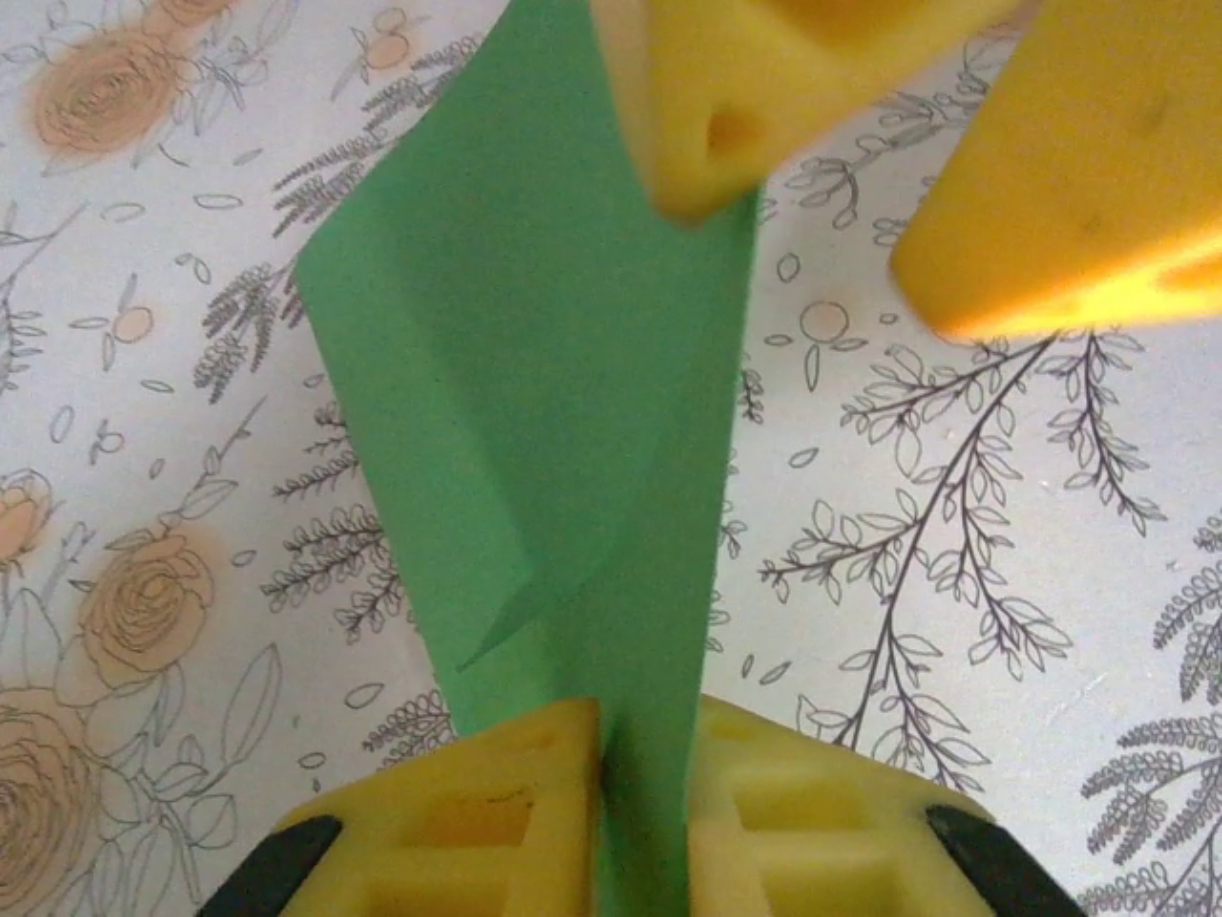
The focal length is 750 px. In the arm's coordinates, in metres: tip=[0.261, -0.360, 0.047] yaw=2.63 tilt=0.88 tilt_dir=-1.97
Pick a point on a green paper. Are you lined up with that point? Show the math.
Green paper: at (558, 574)
Spot straight below the gripper: (631, 732)
Offset right in the picture ≈ -0.013 m
Offset up in the picture ≈ 0.025 m
Picture right, in the arm's axes = (cos(yaw), sin(yaw)) = (cos(2.63), sin(2.63)) = (-0.872, 0.490)
Picture up, in the arm's axes = (-sin(yaw), cos(yaw)) = (-0.490, -0.872)
Move = offset right * picture right + offset up * picture up = -0.013 * (-0.872, 0.490) + 0.025 * (-0.490, -0.872) = (-0.001, -0.028) m
Target = tip + move = (0.261, -0.360) + (-0.001, -0.028) = (0.260, -0.388) m
Length of the move = sqrt((-0.001)^2 + (-0.028)^2) = 0.028 m
Lined up (within 0.02 m)? 0.028 >= 0.02, so no
